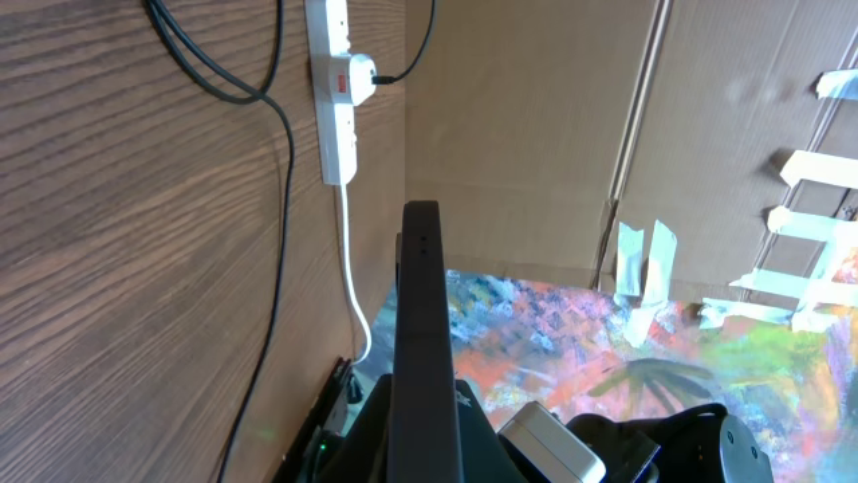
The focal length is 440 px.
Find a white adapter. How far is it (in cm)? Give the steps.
Position in the image: (343, 71)
Edge pixels: (313, 93), (375, 87)
Apparent size = sqrt((375 - 313)**2 + (93 - 87)**2) = 62 px
True size ~ 6.7 cm
Depth = focal length * true size / apparent size = 440 * 6.7 / 62 = 47.5 cm
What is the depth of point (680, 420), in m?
0.252
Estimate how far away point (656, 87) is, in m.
0.761
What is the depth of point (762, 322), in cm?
91.3
